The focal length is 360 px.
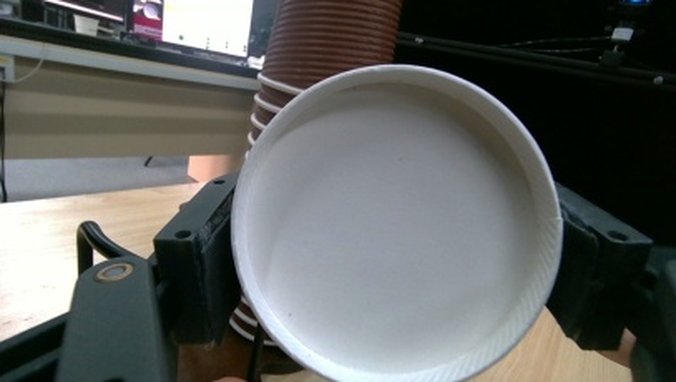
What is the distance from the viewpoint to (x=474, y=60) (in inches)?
45.92

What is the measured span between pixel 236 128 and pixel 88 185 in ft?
2.75

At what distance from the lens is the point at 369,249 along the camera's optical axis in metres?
0.09

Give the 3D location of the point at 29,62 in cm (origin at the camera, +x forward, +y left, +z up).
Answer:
(117.4, 100.4, 41.8)

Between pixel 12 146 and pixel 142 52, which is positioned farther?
pixel 12 146

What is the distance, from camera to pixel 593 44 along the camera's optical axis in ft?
3.22

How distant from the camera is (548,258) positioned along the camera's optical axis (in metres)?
0.08

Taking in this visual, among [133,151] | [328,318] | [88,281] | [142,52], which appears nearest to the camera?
[88,281]

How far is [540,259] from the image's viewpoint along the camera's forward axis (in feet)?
0.26

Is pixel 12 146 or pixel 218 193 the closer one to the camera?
pixel 218 193

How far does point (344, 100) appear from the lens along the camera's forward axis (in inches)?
3.40

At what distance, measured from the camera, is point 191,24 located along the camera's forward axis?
1.87 meters

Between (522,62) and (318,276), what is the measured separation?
1185 millimetres

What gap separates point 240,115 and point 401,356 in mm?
1913

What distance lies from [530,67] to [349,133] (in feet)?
3.83

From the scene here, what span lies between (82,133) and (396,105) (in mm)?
1632

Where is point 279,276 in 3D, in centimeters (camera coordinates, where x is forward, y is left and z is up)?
(8.8, 1.4, -2.1)

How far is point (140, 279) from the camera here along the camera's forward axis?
2.64 inches

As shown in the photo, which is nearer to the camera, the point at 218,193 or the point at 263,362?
the point at 218,193

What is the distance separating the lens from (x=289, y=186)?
88 mm

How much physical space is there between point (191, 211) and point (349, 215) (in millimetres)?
37

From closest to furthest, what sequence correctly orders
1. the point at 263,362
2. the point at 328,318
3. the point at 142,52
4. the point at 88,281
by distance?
the point at 88,281 < the point at 328,318 < the point at 263,362 < the point at 142,52

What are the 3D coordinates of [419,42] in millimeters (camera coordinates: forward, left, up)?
(1243, -283, 516)
